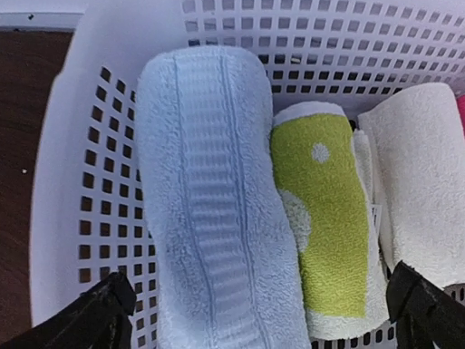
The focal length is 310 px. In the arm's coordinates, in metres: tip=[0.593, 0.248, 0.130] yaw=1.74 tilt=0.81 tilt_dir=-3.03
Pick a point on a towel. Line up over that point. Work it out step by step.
Towel: pixel (229, 281)
Going straight down, the gripper lands at: (258, 284)
Offset right in the image ≈ -0.012 m
Offset up in the image ≈ 0.001 m
Image right, in the arm's axes = (cos(yaw), sin(yaw)) = (cos(1.74), sin(1.74)) = (-0.168, 0.986)
Image up, in the arm's axes = (-sin(yaw), cos(yaw)) = (-0.986, -0.168)
Move = offset right · image right + offset up · image up = -0.012 · (-0.168, 0.986) + 0.001 · (-0.986, -0.168) = (0.001, -0.012) m
Target = tip + move = (0.593, 0.248) + (0.001, -0.012) = (0.594, 0.236) m
Distance to move = √(0.001² + (-0.012)²) = 0.012 m
Lined up before moving (within 0.02 m)? 0.012 < 0.02, so yes
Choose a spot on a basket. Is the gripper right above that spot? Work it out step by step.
Basket: pixel (346, 36)
Going straight down, the gripper lands at: (258, 284)
Offset right in the image ≈ 0.058 m
Offset up in the image ≈ 0.135 m
Image right, in the arm's axes = (cos(yaw), sin(yaw)) = (cos(1.74), sin(1.74)) = (-0.168, 0.986)
Image up, in the arm's axes = (-sin(yaw), cos(yaw)) = (-0.986, -0.168)
Move = offset right · image right + offset up · image up = 0.058 · (-0.168, 0.986) + 0.135 · (-0.986, -0.168) = (-0.143, 0.035) m
Target = tip + move = (0.593, 0.248) + (-0.143, 0.035) = (0.450, 0.283) m
Distance to move = √((-0.143)² + 0.035²) = 0.147 m
Lined up (within 0.02 m)? 0.147 ≥ 0.02, so no
